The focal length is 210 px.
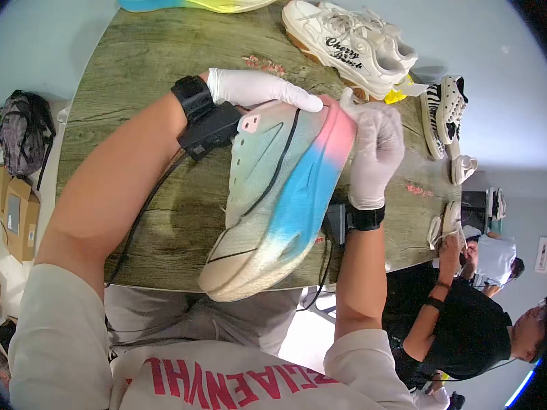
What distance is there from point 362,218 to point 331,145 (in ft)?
0.397

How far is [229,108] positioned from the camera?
21.5cm

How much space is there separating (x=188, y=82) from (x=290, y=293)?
0.436 metres

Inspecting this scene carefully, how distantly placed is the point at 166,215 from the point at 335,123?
0.789ft

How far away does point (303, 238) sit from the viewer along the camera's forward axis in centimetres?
19.7

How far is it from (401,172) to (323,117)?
0.991 feet

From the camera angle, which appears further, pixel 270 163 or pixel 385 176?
pixel 385 176

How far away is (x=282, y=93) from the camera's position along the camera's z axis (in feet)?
0.659

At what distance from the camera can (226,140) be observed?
0.708 feet

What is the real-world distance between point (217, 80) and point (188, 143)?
79 mm

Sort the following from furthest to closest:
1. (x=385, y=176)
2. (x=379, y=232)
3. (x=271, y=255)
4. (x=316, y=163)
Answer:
(x=379, y=232)
(x=385, y=176)
(x=316, y=163)
(x=271, y=255)

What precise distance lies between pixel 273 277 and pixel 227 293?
0.047 meters

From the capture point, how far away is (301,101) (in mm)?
204

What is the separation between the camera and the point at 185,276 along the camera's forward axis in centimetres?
25.8

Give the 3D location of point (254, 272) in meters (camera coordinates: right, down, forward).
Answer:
(-0.016, 0.060, 0.181)

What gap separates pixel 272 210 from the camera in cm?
19.5

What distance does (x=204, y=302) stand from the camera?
381mm

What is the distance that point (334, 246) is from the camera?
0.330 metres

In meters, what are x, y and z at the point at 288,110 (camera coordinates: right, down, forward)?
(0.018, -0.102, 0.212)

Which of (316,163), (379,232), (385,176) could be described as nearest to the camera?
(316,163)

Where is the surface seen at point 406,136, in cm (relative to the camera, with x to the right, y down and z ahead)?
(33.8, -16.7, 43.1)

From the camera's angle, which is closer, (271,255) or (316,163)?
(271,255)
